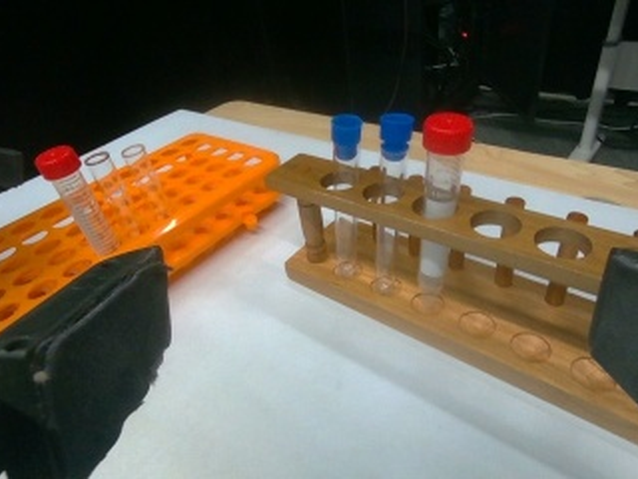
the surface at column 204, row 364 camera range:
0.27 meters.
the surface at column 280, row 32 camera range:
1.53 meters.
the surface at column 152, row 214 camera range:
0.32 meters.
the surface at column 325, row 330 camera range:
0.27 meters.
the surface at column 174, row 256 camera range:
0.32 meters.
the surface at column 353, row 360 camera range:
0.25 meters.
